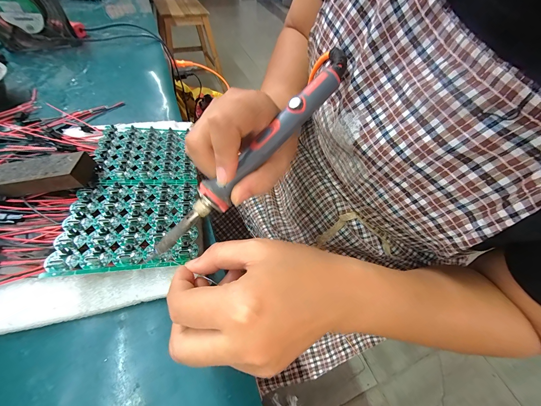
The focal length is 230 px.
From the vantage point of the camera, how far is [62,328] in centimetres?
18.3

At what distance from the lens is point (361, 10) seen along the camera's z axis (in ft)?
0.581

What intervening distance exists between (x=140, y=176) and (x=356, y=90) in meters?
0.227

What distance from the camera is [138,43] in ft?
1.697

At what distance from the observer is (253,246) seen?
16.6 centimetres

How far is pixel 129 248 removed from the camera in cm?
19.6

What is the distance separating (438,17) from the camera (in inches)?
5.82

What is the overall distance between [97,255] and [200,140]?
0.125 metres

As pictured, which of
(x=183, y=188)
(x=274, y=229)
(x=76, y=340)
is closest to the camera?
(x=76, y=340)

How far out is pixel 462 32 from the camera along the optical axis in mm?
139

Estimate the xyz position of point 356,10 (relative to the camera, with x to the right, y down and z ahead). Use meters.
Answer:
(0.066, -0.147, 0.178)

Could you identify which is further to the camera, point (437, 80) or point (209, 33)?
point (209, 33)

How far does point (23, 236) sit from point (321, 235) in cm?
28.6

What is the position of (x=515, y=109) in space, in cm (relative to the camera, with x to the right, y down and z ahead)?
(12.6, -4.8, 12.0)

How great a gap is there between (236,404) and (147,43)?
0.664 metres

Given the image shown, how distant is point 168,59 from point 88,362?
2.057 feet

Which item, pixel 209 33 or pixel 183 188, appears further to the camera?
pixel 209 33

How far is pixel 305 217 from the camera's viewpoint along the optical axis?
0.308m

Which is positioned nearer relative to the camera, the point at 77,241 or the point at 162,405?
the point at 162,405

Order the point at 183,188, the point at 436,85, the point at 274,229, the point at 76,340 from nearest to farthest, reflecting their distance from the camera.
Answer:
the point at 436,85 → the point at 76,340 → the point at 183,188 → the point at 274,229

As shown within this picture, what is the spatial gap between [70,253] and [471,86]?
29.4cm

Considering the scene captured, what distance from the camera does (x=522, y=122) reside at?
4.71 inches

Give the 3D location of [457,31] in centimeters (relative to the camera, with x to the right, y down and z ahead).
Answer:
(11.3, -10.4, 14.1)
